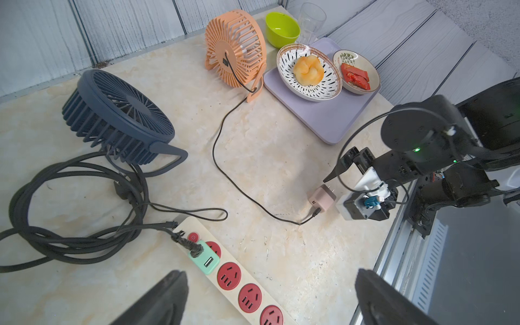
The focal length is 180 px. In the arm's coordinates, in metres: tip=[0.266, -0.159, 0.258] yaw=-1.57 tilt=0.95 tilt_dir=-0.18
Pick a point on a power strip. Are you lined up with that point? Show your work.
Power strip: pixel (239, 286)
Going straight down, the gripper lands at: (231, 269)
Offset right in the image ≈ 0.016 m
Offset up in the image ≈ -0.022 m
Image right, in the arm's axes = (cos(yaw), sin(yaw)) = (cos(-1.57), sin(-1.57)) = (0.001, -1.000)
Image up, in the arm's axes = (-sin(yaw), cos(yaw)) = (1.000, 0.001)
Move = offset right × image right + offset up × image up = 0.016 × (0.001, -1.000) + (-0.022) × (1.000, 0.001) = (-0.022, -0.016) m
Goal = tip + move = (0.266, -0.159) + (-0.022, -0.016) = (0.244, -0.175) m
Length of the move = √((-0.022)² + (-0.016)²) = 0.027 m
Lined up (within 0.02 m)? 0.027 ≥ 0.02, so no
